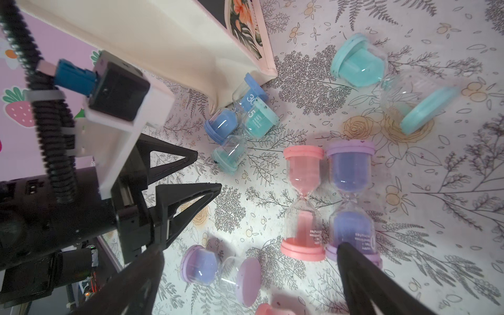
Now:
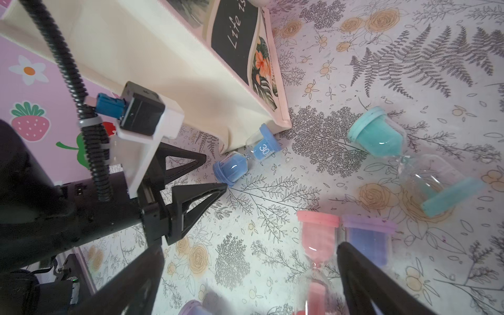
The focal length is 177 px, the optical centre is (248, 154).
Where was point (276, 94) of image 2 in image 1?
[261, 44]
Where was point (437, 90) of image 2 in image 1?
[423, 10]
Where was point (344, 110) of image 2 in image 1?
[329, 49]
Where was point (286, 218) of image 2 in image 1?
[276, 163]
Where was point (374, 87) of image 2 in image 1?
[359, 19]
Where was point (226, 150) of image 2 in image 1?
[215, 109]
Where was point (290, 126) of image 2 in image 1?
[276, 74]
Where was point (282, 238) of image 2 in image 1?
[273, 180]
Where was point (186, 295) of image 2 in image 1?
[191, 244]
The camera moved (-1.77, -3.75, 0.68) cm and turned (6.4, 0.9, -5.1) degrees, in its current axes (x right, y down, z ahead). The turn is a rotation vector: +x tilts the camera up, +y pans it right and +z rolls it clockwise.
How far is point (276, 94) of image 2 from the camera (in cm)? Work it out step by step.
In image 1: (261, 44)
Lens distortion: small, but non-square pixels can throw off triangulation
Estimated depth: about 29.5 cm
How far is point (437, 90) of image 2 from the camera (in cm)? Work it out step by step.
In image 1: (423, 10)
Lens distortion: small, but non-square pixels can throw off triangulation
Estimated depth: about 19.8 cm
